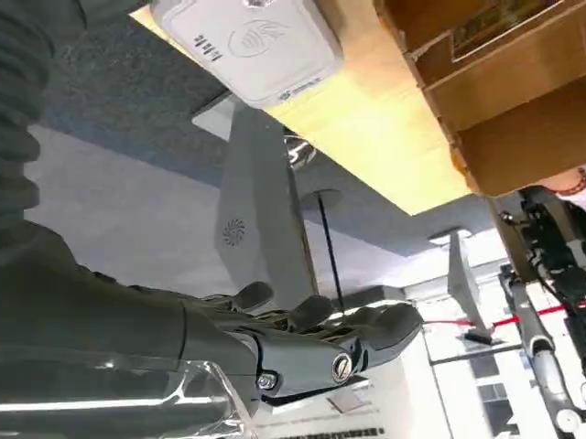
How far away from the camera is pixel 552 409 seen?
1.556 meters

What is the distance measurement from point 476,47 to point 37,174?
6.084 ft

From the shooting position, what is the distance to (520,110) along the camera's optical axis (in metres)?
0.291

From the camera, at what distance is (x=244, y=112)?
1.396 m

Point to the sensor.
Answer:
(247, 40)

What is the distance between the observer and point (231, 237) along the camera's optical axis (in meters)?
1.288

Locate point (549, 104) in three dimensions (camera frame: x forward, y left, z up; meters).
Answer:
(0.281, -0.186, 0.083)

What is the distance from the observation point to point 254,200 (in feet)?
4.131

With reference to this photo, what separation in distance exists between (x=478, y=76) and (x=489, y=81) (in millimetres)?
10

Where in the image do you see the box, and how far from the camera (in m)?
(536, 82), 0.278 m

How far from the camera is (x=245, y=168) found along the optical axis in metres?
1.306

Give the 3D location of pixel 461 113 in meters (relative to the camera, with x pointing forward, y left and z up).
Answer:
(0.301, -0.129, 0.081)

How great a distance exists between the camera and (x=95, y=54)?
1156mm

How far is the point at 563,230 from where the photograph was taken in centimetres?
173.3

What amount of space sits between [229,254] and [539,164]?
42.58 inches

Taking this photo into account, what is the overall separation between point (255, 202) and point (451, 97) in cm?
99.6
